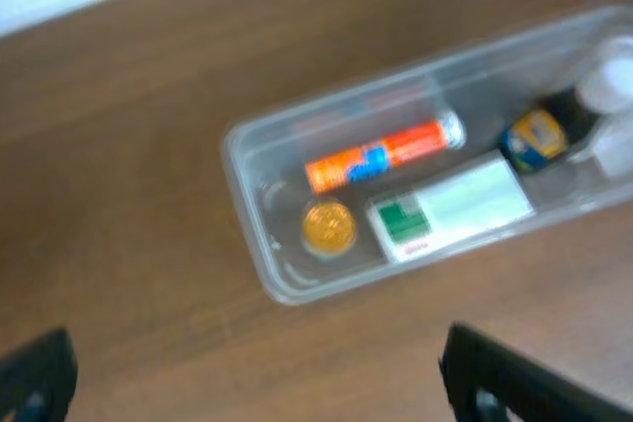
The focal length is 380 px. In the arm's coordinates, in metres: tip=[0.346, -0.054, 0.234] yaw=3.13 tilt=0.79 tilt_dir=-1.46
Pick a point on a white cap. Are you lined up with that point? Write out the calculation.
White cap: pixel (606, 88)
Going straight down, the gripper lands at: (292, 343)
Offset right in the image: about 0.215 m
Offset up in the image: about 0.164 m
Image right, in the arm's axes = (cos(yaw), sin(yaw)) = (cos(3.13), sin(3.13)) = (-1.000, 0.012)
Image up, in the arm's axes = (-sin(yaw), cos(yaw)) = (-0.012, -1.000)
Move = offset right * image right + offset up * image up = 0.215 * (-1.000, 0.012) + 0.164 * (-0.012, -1.000) = (-0.217, -0.161) m
Goal = tip + move = (0.346, -0.054) + (-0.217, -0.161) = (0.129, -0.215) m
Length of the move = sqrt((-0.217)^2 + (-0.161)^2) = 0.270 m
Lined up (within 0.02 m)? 0.270 >= 0.02, so no
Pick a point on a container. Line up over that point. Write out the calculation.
Container: pixel (487, 81)
Going straight down, the gripper lands at: (292, 343)
Offset right in the image: about 0.171 m
Offset up in the image: about 0.213 m
Image right, in the arm's axes = (cos(yaw), sin(yaw)) = (cos(3.13), sin(3.13)) = (-1.000, 0.012)
Image up, in the arm's axes = (-sin(yaw), cos(yaw)) = (-0.012, -1.000)
Move = offset right * image right + offset up * image up = 0.171 * (-1.000, 0.012) + 0.213 * (-0.012, -1.000) = (-0.174, -0.211) m
Goal = tip + move = (0.346, -0.054) + (-0.174, -0.211) = (0.172, -0.265) m
Length of the move = sqrt((-0.174)^2 + (-0.211)^2) = 0.273 m
Lined up before moving (within 0.02 m)? 0.273 >= 0.02, so no
